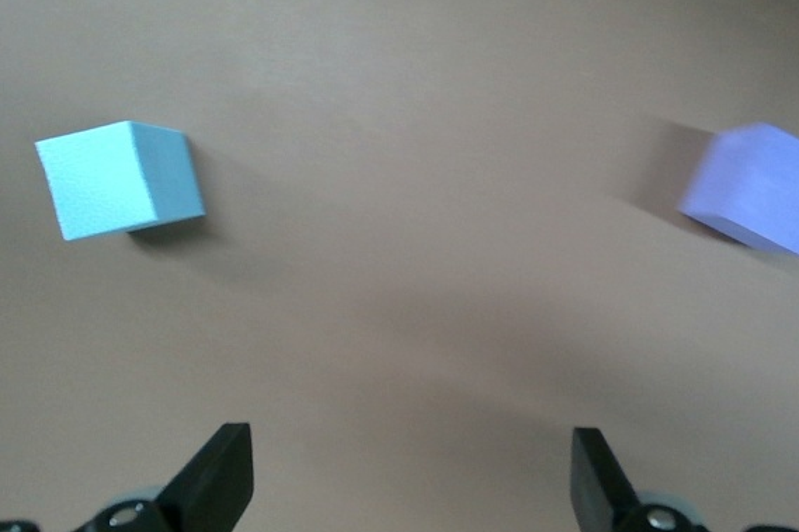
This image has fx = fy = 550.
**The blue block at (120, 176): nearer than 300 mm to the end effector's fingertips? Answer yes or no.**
yes

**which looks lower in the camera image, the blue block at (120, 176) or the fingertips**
the fingertips

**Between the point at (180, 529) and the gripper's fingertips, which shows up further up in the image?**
the gripper's fingertips

